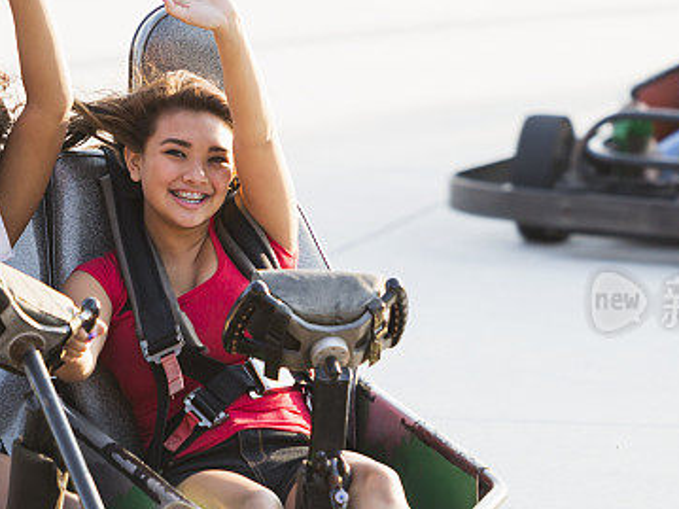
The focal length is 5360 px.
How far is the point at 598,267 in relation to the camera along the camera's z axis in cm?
1516

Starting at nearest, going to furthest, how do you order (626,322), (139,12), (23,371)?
(23,371) < (626,322) < (139,12)

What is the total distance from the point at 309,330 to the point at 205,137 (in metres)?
0.98

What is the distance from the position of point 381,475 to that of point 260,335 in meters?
0.34

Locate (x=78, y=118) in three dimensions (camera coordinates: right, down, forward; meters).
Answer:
(-0.43, -0.22, 8.86)

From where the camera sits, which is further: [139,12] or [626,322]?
[139,12]

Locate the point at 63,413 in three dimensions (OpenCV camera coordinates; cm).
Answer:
(-38, 22, 732)

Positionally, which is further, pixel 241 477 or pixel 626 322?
pixel 626 322

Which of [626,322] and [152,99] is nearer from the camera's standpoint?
[152,99]

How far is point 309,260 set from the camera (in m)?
9.02

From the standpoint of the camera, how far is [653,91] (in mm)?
15944

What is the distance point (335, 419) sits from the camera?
7.64 m

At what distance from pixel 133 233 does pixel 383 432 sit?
523 millimetres

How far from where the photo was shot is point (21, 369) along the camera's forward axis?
743 centimetres

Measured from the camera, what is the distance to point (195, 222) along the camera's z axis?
839cm

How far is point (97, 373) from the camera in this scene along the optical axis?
8478 millimetres

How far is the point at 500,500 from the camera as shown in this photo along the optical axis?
7670mm

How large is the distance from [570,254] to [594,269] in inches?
21.1

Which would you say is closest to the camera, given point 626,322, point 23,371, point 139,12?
point 23,371

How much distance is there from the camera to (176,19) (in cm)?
922

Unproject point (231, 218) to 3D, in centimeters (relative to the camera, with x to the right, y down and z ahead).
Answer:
(-17, -6, 868)

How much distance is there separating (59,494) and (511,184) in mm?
8355

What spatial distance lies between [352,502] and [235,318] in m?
0.37
